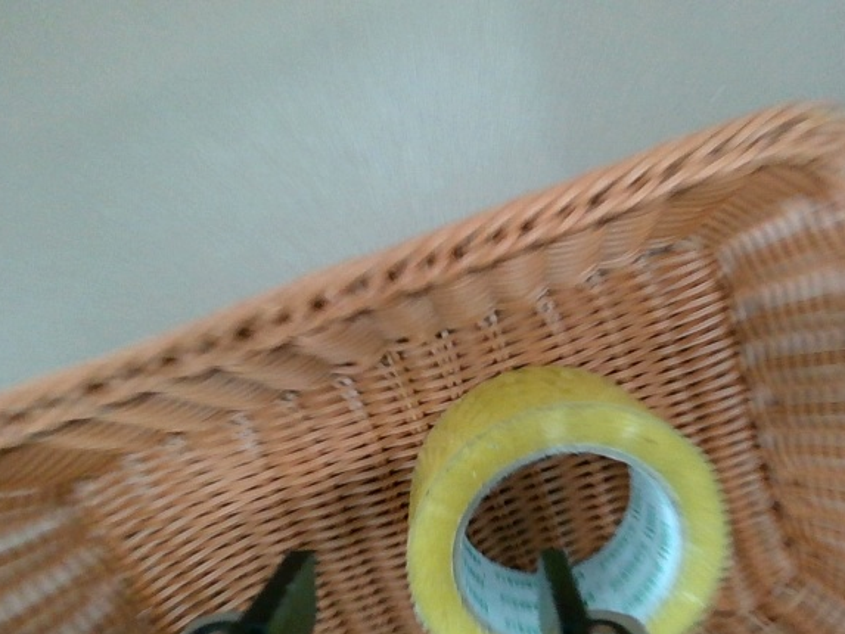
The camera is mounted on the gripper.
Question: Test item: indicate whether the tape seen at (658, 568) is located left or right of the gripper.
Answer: Right

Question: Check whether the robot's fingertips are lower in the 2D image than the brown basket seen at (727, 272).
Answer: Yes

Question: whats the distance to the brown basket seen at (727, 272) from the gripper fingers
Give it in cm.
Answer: About 16.5 centimeters

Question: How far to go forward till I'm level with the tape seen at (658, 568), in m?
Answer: About 0.045 meters

